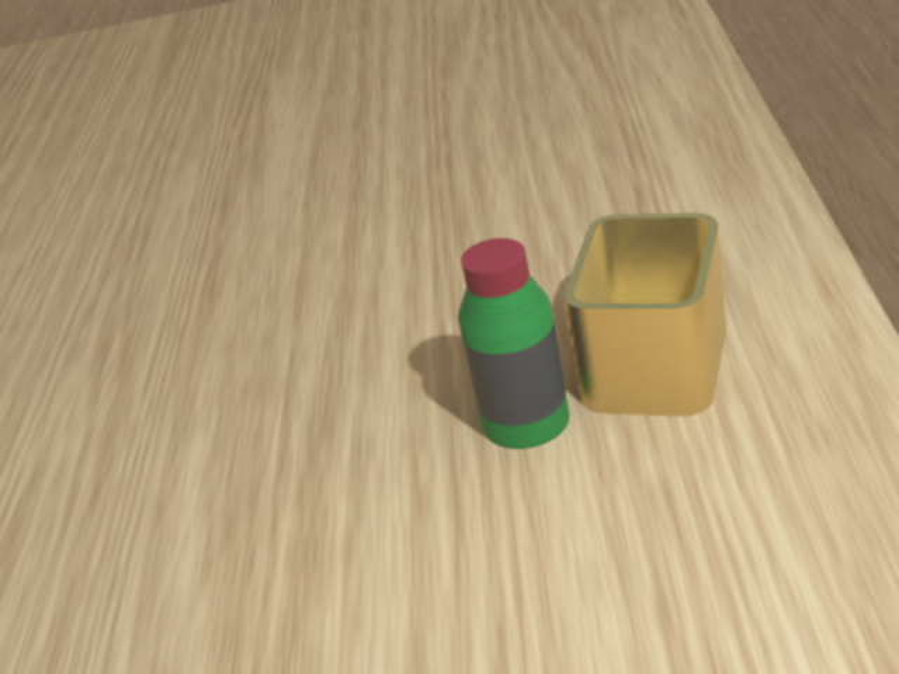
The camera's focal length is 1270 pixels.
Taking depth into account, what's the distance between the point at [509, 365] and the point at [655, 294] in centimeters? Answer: approximately 12.4 centimeters
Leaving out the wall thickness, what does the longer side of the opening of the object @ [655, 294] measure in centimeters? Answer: approximately 7.6 centimeters
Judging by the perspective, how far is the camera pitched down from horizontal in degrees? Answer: approximately 34°
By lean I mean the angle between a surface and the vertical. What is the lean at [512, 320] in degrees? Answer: approximately 25°
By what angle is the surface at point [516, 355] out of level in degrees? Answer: approximately 89°
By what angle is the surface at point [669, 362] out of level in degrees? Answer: approximately 90°
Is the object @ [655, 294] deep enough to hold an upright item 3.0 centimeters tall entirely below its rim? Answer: yes
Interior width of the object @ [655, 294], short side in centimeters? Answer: approximately 5.7 centimeters
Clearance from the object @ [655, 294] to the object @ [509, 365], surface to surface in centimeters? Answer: approximately 0.8 centimeters
